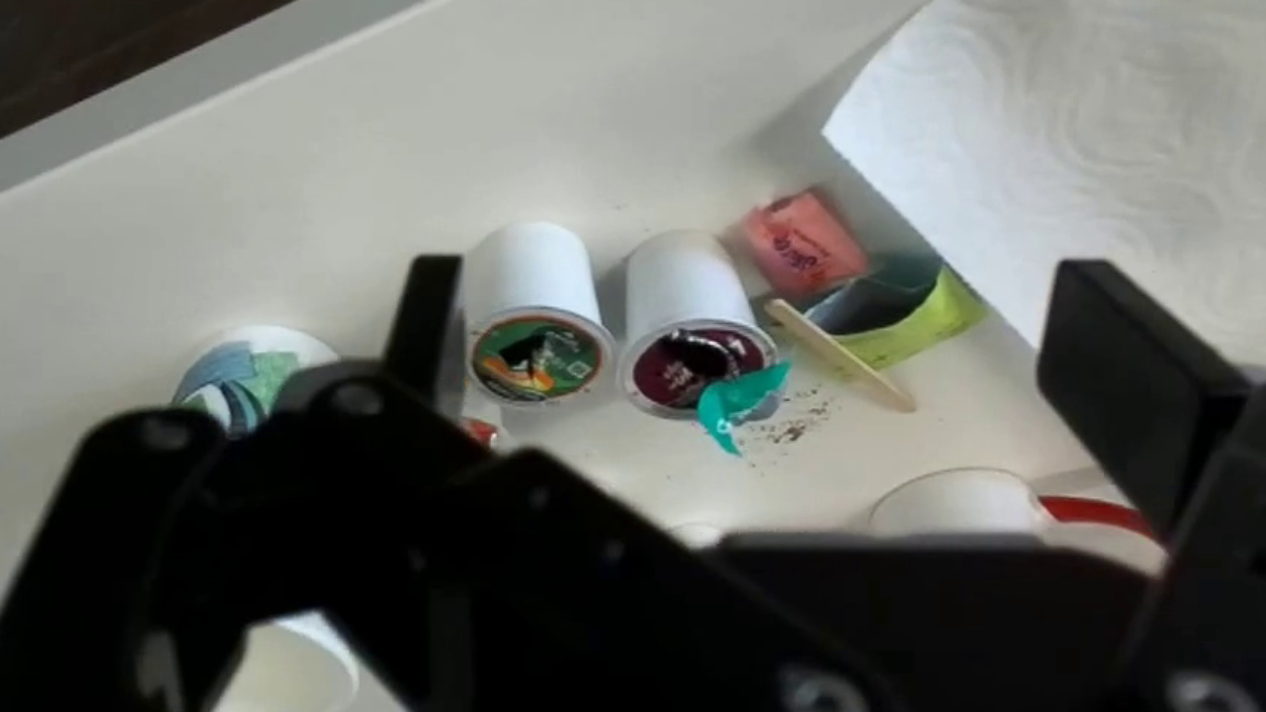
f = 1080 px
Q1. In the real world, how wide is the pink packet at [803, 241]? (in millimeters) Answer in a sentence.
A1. It's about 33 mm across.

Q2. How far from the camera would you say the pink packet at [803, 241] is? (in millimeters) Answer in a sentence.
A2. That's 352 mm.

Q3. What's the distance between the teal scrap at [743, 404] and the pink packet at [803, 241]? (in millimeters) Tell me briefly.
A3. About 57 mm.

